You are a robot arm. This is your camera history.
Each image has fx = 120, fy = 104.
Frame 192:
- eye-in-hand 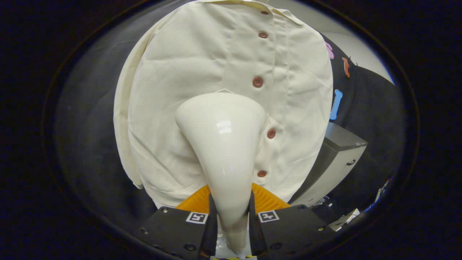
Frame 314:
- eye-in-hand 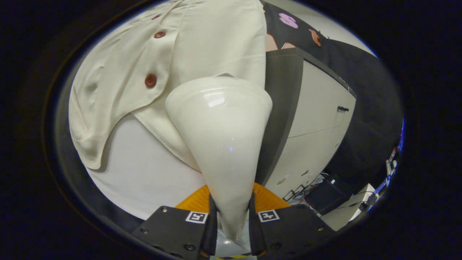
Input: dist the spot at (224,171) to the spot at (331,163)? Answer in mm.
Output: 1617mm.
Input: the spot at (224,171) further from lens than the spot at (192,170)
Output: No.
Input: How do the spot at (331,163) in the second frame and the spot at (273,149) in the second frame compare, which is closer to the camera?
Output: The spot at (273,149) in the second frame.
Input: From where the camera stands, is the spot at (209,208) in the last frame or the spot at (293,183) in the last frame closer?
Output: The spot at (209,208) in the last frame.
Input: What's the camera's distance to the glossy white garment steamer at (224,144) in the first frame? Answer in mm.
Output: 98mm.
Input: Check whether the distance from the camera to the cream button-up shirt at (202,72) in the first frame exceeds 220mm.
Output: No.
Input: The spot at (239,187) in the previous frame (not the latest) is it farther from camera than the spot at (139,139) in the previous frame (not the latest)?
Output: No.
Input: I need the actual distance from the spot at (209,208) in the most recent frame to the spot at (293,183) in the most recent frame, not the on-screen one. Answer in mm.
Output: 395mm.
